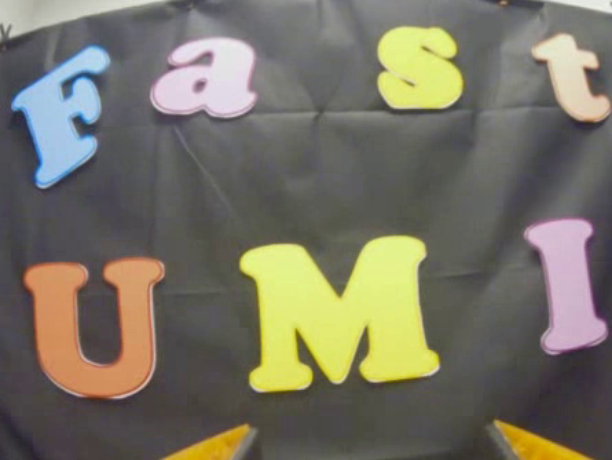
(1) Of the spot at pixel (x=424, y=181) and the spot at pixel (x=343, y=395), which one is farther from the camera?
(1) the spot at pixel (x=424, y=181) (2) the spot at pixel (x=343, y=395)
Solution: (1)
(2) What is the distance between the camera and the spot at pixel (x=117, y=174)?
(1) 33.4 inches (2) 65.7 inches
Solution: (1)
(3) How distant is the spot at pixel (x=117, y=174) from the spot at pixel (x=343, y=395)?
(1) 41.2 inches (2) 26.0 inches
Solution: (2)
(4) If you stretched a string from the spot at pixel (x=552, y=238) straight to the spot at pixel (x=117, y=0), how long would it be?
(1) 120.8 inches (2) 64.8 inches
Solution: (2)
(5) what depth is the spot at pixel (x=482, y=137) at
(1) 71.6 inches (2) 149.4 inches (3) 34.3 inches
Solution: (3)
